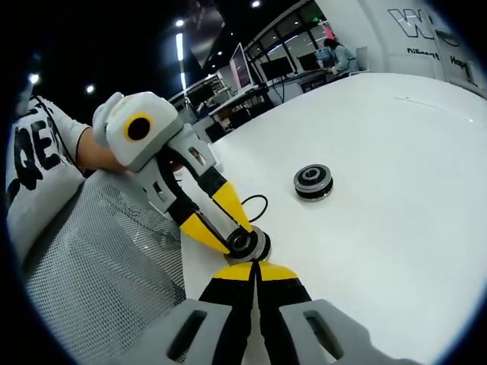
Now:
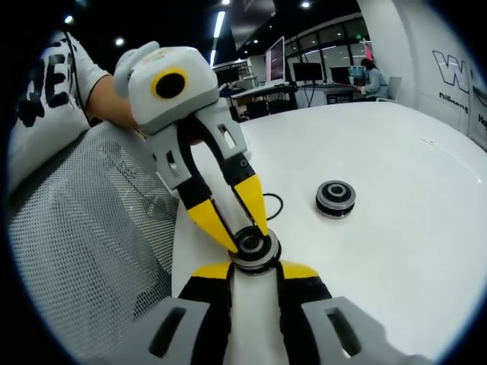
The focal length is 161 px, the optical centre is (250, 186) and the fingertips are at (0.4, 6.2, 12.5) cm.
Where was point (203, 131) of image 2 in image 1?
[178, 157]
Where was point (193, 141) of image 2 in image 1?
[175, 168]
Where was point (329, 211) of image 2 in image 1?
[308, 195]
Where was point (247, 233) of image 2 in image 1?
[236, 234]
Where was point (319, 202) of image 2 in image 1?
[297, 190]
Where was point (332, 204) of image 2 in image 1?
[309, 188]
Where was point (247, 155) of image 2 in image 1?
[218, 167]
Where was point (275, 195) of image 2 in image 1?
[259, 196]
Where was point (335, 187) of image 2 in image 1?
[310, 171]
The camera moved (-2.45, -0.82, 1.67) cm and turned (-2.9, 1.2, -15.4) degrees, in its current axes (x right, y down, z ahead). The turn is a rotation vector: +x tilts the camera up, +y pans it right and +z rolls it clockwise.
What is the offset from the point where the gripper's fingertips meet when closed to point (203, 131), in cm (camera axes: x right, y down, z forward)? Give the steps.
In image 1: (178, 157)
Lens distortion: too large to triangulate
Depth by eye ≈ 13.2 cm
Right of the camera ≈ -4.2 cm
Down from the camera ≈ -4.8 cm
Offset = (right, down, depth) − fingertips = (-4.2, -4.8, 13.2) − (0.4, 6.2, 12.5) = (-4.6, -11.0, 0.7) cm
Between the fingers? no
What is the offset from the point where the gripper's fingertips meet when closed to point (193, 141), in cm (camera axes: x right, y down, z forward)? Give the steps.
In image 1: (175, 168)
Lens distortion: too large to triangulate
Depth by eye ≈ 15.6 cm
Right of the camera ≈ -6.0 cm
Down from the camera ≈ -4.7 cm
Offset = (right, down, depth) − fingertips = (-6.0, -4.7, 15.6) − (0.4, 6.2, 12.5) = (-6.4, -10.9, 3.1) cm
Between the fingers? no
